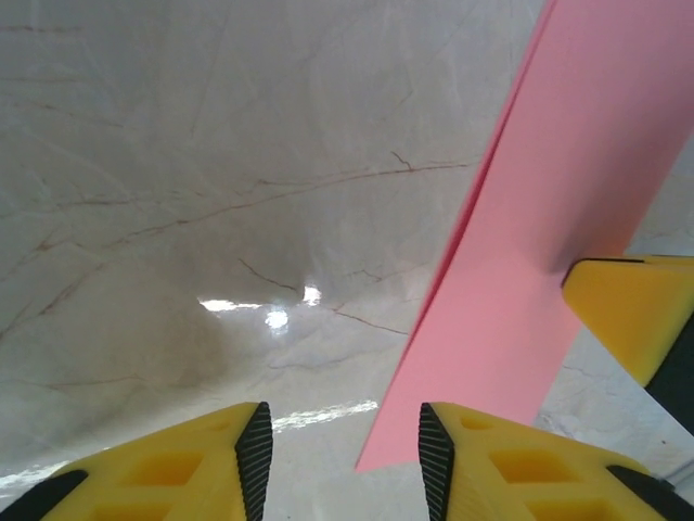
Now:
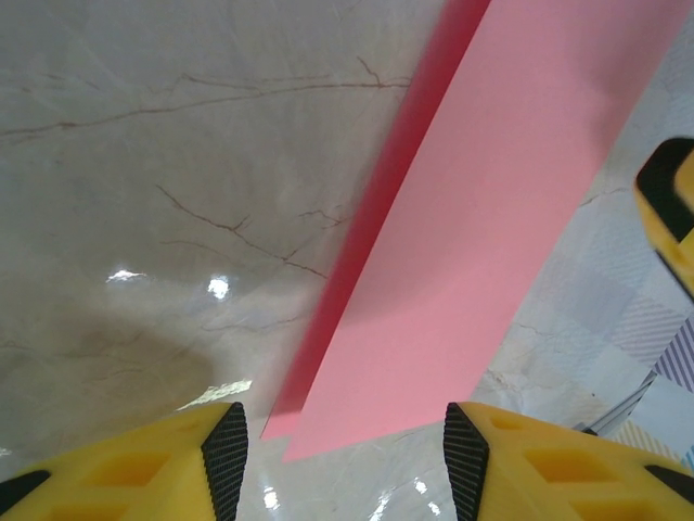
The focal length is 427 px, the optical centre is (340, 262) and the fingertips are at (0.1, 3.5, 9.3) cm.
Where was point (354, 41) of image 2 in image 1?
[388, 141]
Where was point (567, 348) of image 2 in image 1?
[622, 392]
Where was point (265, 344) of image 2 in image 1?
[319, 380]
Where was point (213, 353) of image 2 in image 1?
[277, 386]
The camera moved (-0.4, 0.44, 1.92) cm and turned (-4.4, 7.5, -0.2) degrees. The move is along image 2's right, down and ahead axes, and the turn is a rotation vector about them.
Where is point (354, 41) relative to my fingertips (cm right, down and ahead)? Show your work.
Same point in image 1: (388, 141)
Lens distortion: small
Without the rotation = (388, 141) rotated by (4.4, -7.5, 0.2) degrees = (333, 106)
Shift in y = 106 - 41 = 65 px
Pixels from centre = 106 - 262 = -156 px
Depth = (focal length * move down - pixels from centre * move ahead) / shift = (427 * 0.44 - (-156) * 1.92) / 65 = (187.88 - (-299.52)) / 65 = 487.4 / 65 = 7.5 cm
Right of the camera = (x - centre x) * depth / focal length = (354 - 340) * 7.5 / 427 = 0.2 cm
Down from the camera = (y - centre y) * depth / focal length = (41 - 262) * 7.5 / 427 = -3.9 cm
From the fingertips = (right, down, depth) - fingertips = (0.2, -3.9, 7.5) - (0.1, 3.5, 9.3) = (0.1, -7.4, -1.8) cm
If I closed now, would that point be between the fingertips? no
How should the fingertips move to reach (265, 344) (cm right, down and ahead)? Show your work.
Same point in image 1: (319, 380)
Lens distortion: small
Without the rotation = (319, 380) rotated by (4.4, -7.5, 0.2) degrees = (263, 347)
Shift in y = 347 - 344 = 3 px, too small to triangulate
Depth ≈ 9.8 cm
Right of the camera = (x - centre x) * depth / focal length = (265 - 340) * 9.8 / 427 = -1.7 cm
Down from the camera = (y - centre y) * depth / focal length = (344 - 262) * 9.8 / 427 = 1.9 cm
From the fingertips = (right, down, depth) - fingertips = (-1.7, 1.9, 9.8) - (0.1, 3.5, 9.3) = (-1.8, -1.6, 0.5) cm
If I closed now, would that point be between the fingertips? maybe
